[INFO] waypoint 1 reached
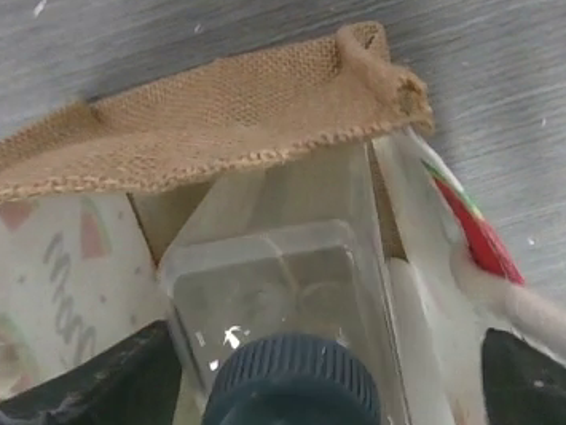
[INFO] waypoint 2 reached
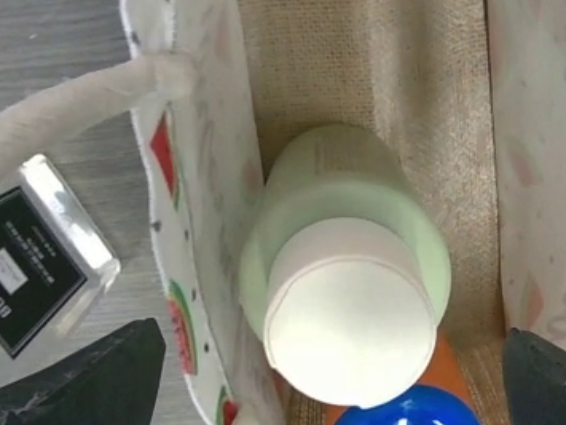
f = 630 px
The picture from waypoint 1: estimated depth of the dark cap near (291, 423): 11.2 cm
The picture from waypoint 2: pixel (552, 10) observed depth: 22.8 cm
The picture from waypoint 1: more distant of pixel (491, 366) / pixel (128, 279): pixel (128, 279)
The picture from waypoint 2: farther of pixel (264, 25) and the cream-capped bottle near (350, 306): pixel (264, 25)
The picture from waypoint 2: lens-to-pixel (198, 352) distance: 18.1 cm
